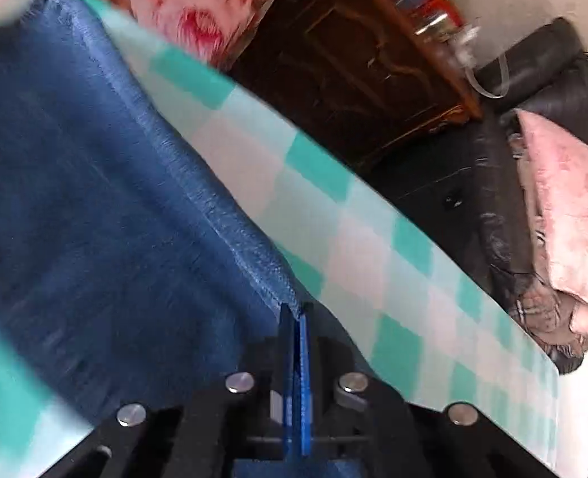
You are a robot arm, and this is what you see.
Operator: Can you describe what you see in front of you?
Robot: My gripper is over a dark blue piece of fabric lying on a surface with a teal-and-white checked pattern. Beyond it there is a dark wooden piece of furniture with carved panels, and black leather-like seating with a pink cloth on it. Parts of the view are blurry.
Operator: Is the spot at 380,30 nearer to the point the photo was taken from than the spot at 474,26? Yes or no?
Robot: Yes
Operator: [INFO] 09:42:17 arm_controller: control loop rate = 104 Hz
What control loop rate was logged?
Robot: It was 104 Hz.
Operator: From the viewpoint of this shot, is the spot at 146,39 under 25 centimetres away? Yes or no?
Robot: Yes
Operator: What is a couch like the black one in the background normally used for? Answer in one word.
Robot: Sitting
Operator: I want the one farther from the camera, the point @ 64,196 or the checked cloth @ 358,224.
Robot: checked cloth
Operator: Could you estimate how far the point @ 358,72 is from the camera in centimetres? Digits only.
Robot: 70.7
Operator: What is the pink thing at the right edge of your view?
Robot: It looks like a piece of pink cloth or a cushion resting on the dark seating.
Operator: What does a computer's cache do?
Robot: It keeps frequently used data close at hand so that it can be reached more quickly.
